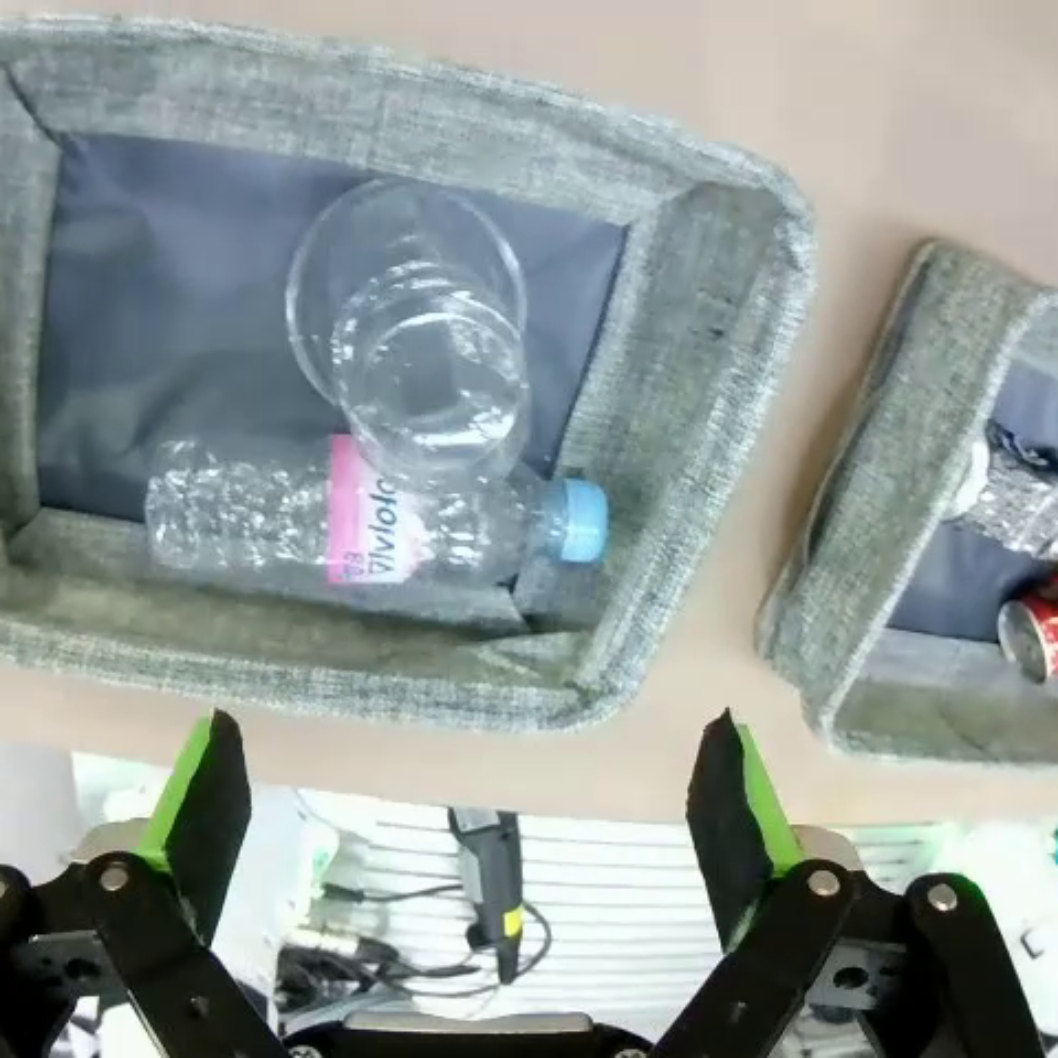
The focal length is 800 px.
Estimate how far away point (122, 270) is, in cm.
27.3
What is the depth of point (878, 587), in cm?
27.8
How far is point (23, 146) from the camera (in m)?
0.239
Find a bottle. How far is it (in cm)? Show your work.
Location: (241, 508)
Edge pixels: (146, 510), (605, 510)
Size in the image = 605 − 146 = 459 px
Physical size ≈ 16.9 cm
Distance = focal length × physical size / size in the image = 800 × 16.9 / 459 = 29.5 cm
